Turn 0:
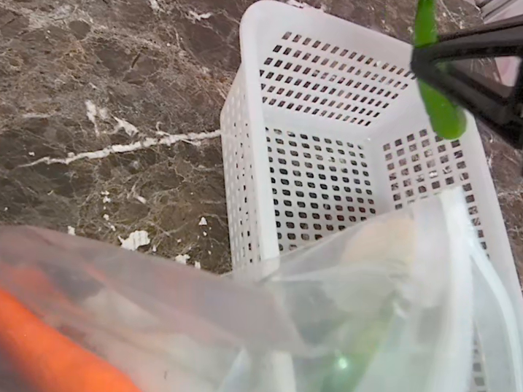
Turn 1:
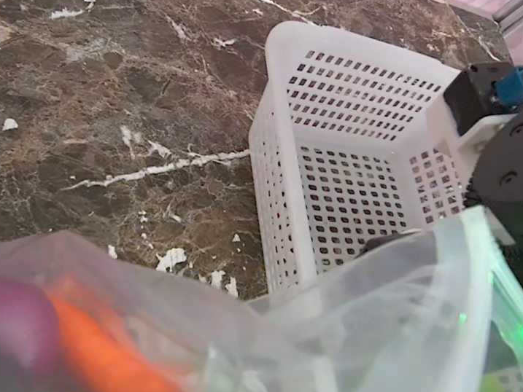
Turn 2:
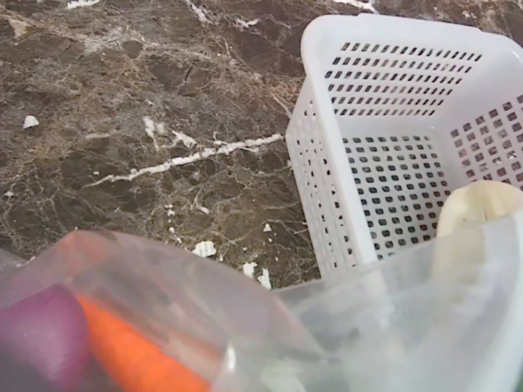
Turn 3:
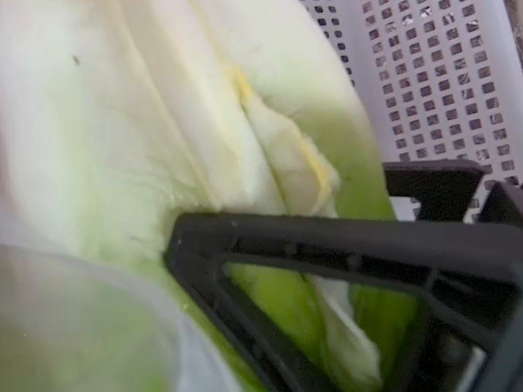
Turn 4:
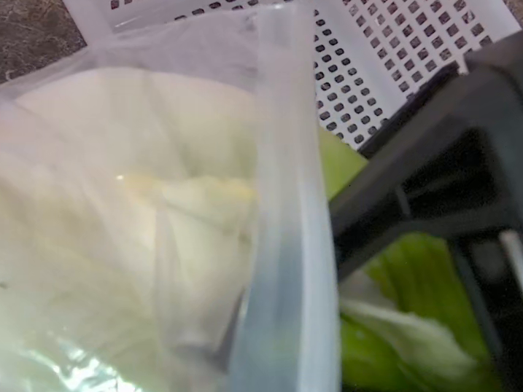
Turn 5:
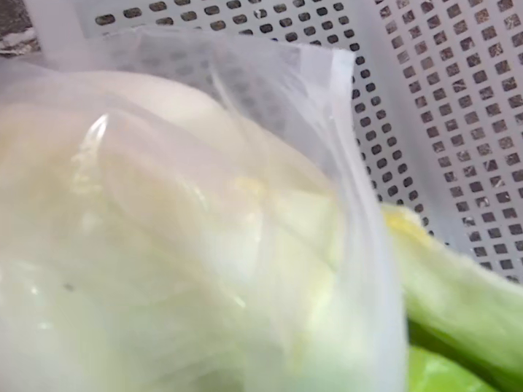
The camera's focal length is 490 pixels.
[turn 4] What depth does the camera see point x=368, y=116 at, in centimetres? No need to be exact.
40 cm
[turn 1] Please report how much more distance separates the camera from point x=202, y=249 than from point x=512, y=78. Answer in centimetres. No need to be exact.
14 cm
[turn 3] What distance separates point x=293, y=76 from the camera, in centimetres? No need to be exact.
13 cm
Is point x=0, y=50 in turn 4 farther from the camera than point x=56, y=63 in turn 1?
No
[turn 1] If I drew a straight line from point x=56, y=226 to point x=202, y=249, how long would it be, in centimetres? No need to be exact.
11 cm
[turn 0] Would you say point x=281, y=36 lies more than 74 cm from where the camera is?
No
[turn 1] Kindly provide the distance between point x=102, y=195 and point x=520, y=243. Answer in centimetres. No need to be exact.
28 cm
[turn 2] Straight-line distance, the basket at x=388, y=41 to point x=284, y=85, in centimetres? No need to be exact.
11 cm
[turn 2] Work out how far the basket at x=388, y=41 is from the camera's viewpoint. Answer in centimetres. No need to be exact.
38 cm
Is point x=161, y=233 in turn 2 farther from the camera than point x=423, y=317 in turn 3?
Yes
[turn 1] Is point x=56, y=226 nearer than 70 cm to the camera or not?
Yes
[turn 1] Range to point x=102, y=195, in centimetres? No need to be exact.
36 cm
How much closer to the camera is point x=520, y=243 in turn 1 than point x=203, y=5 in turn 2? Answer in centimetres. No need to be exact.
27 cm
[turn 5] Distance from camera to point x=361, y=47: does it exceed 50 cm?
No
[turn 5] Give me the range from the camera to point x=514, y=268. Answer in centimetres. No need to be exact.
33 cm
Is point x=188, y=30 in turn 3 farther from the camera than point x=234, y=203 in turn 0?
No
